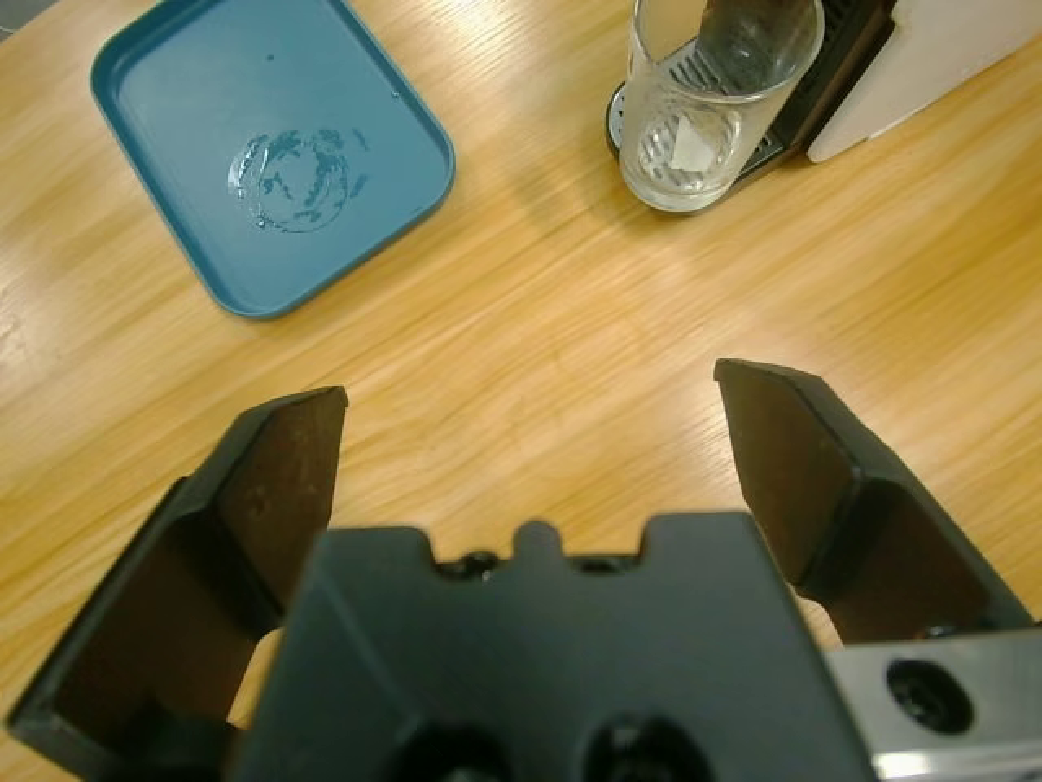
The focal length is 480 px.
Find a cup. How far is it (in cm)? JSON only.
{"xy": [718, 65], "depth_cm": 25.9}
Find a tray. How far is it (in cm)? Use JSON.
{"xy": [277, 137], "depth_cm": 30.4}
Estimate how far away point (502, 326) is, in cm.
28.6
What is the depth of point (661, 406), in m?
0.275
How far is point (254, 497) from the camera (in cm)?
8.2
